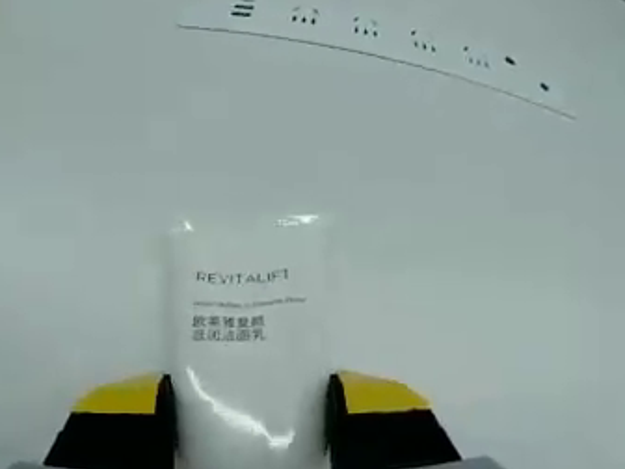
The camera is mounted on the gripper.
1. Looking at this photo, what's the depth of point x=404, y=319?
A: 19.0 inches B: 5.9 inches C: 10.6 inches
B
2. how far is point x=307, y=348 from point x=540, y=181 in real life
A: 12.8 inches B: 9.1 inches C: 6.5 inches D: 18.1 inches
C
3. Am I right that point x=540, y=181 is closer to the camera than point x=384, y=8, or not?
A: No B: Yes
B
